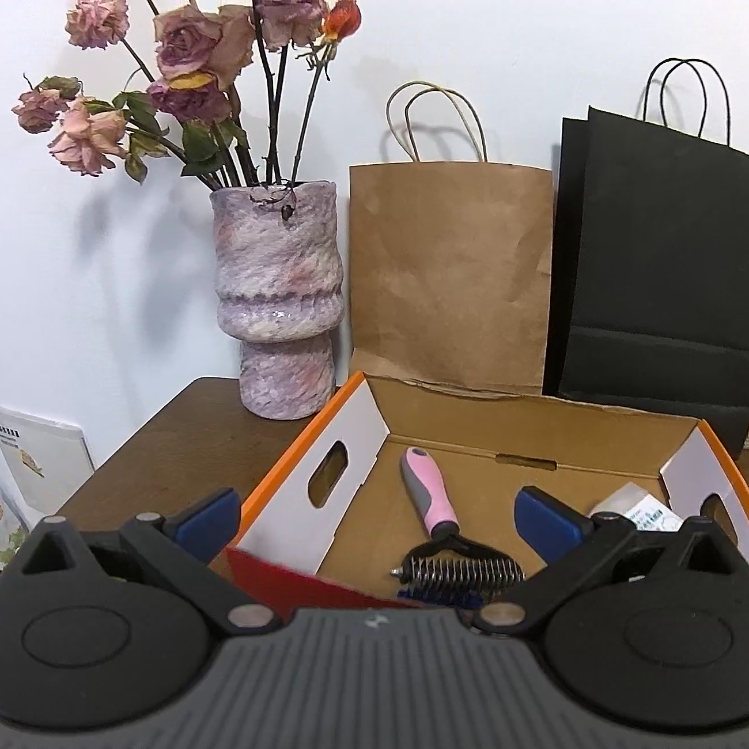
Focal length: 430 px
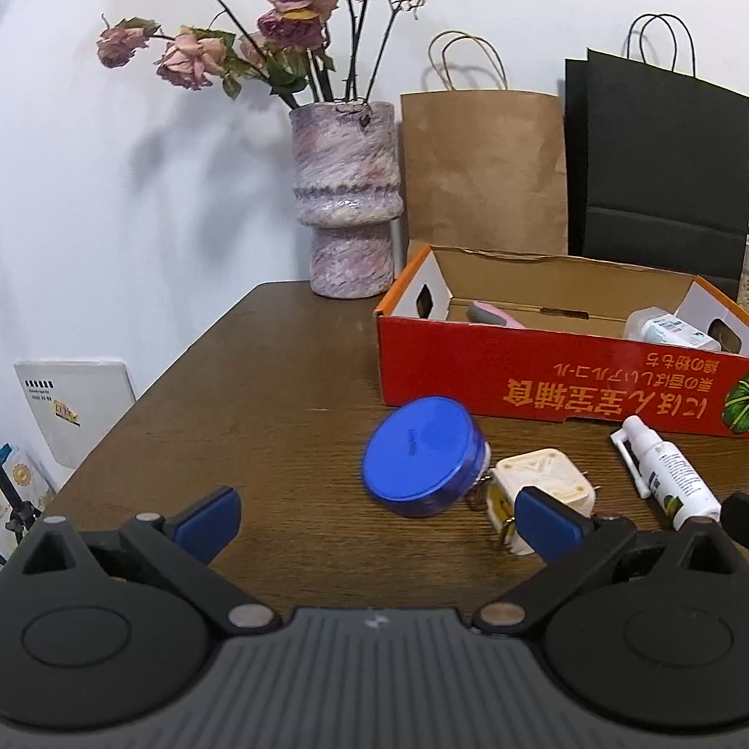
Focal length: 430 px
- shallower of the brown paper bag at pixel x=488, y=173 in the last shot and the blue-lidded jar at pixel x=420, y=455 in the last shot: The blue-lidded jar
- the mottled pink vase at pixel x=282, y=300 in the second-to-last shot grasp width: 120 mm
